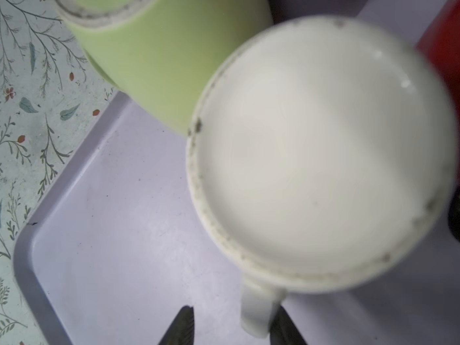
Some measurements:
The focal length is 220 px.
In the image, the sideways direction toward the white mug near (323, 141) for the gripper is right.
On the horizontal axis of the image, the green mug near (155, 45) is positioned relative to the gripper on the left.
the white mug near (323, 141) is the destination; in depth from the camera, the green mug near (155, 45) goes closer
Sliding the white mug near (323, 141) over to the green mug near (155, 45) would move it in the image in this vertical direction: up.
